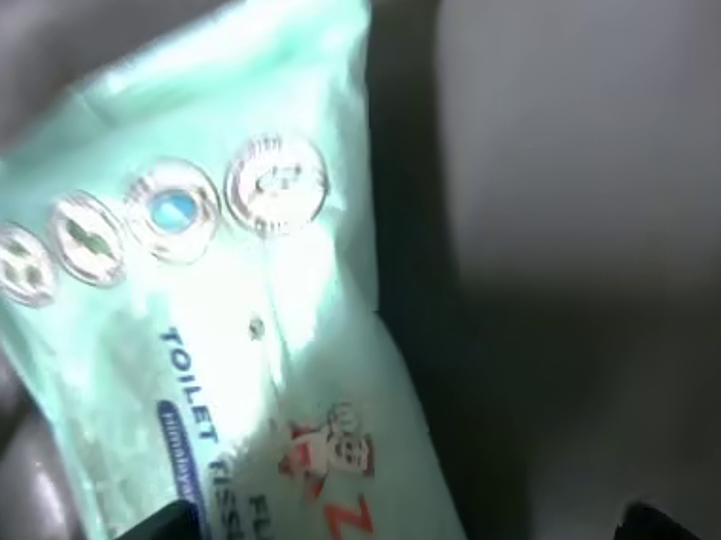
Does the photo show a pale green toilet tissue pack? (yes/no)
yes
